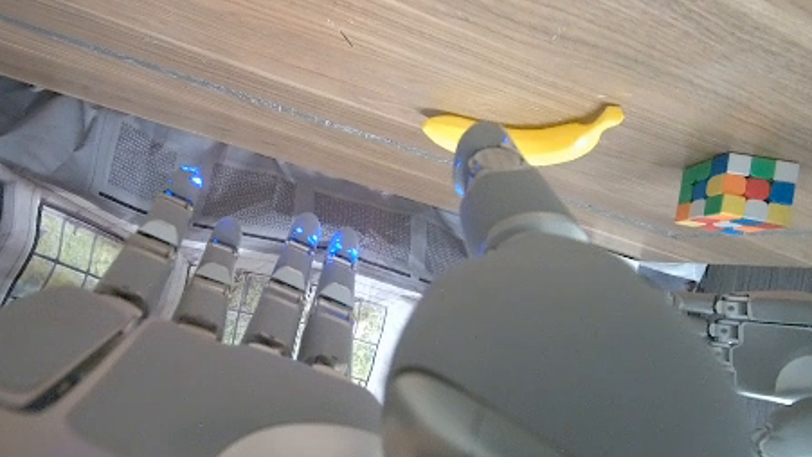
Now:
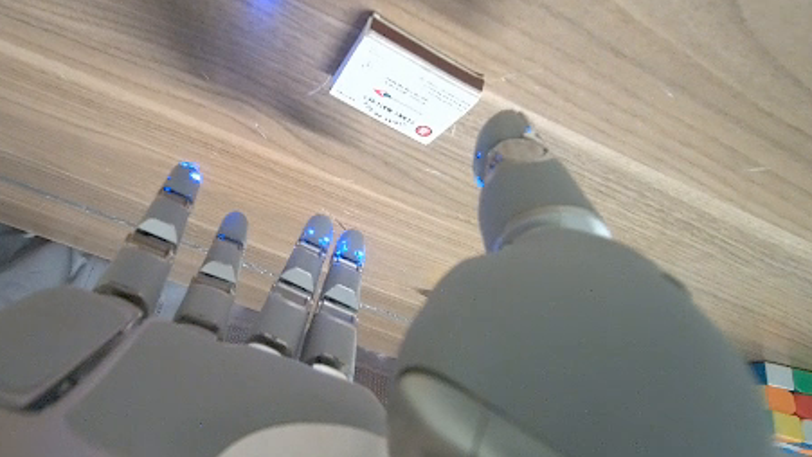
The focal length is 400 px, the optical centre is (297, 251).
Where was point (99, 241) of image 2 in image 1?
[108, 89]
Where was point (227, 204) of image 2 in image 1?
[235, 26]
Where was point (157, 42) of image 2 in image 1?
out of view
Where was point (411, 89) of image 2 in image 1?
out of view
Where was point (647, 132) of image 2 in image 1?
out of view
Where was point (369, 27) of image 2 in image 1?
out of view
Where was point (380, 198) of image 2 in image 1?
[384, 0]
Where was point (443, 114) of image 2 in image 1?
out of view
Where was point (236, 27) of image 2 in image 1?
out of view
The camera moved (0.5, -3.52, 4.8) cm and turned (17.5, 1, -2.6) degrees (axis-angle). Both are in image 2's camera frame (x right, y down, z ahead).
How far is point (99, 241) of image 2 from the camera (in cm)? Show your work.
Same point in image 1: (108, 89)
Lens distortion: small, but non-square pixels can throw off triangulation
Estimated depth ~ 59.9 cm
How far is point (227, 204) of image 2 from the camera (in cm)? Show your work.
Same point in image 1: (235, 26)
Lens distortion: small, but non-square pixels can throw off triangulation
Estimated depth ~ 35.2 cm
